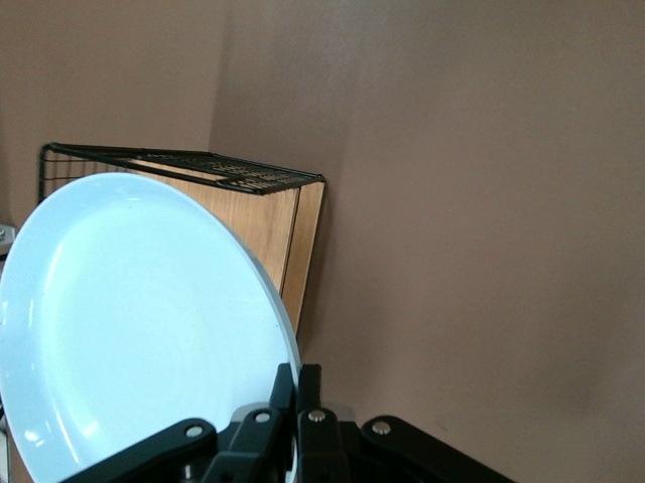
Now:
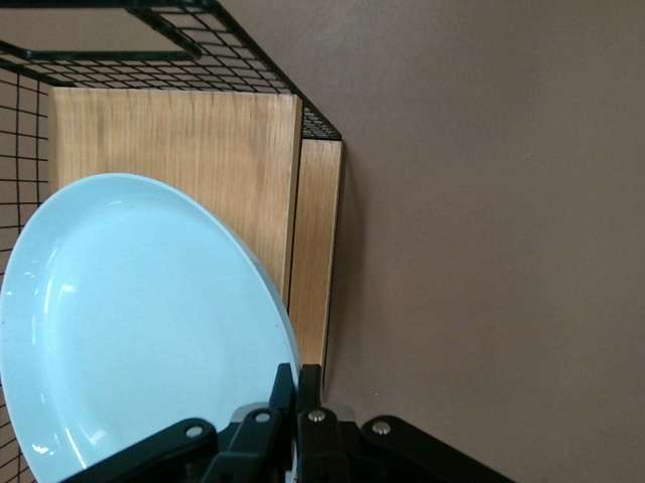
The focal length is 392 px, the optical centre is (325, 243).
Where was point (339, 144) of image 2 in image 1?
[321, 185]
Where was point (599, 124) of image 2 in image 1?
[500, 190]
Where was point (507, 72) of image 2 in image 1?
[444, 145]
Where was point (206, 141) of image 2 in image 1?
[234, 206]
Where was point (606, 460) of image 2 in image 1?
[475, 408]
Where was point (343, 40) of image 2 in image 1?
[330, 103]
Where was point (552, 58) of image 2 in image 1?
[475, 140]
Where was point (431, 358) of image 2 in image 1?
[370, 335]
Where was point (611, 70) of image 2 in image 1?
[512, 155]
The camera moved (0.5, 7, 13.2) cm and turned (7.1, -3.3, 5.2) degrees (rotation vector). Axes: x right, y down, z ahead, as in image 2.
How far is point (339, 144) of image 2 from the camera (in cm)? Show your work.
In image 1: (321, 185)
Lens distortion: small
Corrected for the turn = (321, 185) rotated by (-7.1, 3.3, -5.2) degrees = (341, 233)
Shift in y = 233 - 144 = 89 px
Pixels from centre = 233 - 243 = -10 px
Depth = (focal length × move down - pixels from centre × move ahead) / shift = (392 × 7 - (-10) × 13.2) / 89 = (2744 - (-132)) / 89 = 2876 / 89 = 32.3 cm
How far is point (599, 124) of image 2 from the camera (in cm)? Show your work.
In image 1: (500, 190)
Lens distortion: small
Corrected for the turn = (500, 190) rotated by (-7.1, 3.3, -5.2) degrees = (522, 221)
Shift in y = 221 - 124 = 97 px
Pixels from centre = 221 - 243 = -22 px
Depth = (focal length × move down - pixels from centre × move ahead) / shift = (392 × 7 - (-22) × 13.2) / 97 = (2744 - (-290.4)) / 97 = 3034.4 / 97 = 31.3 cm
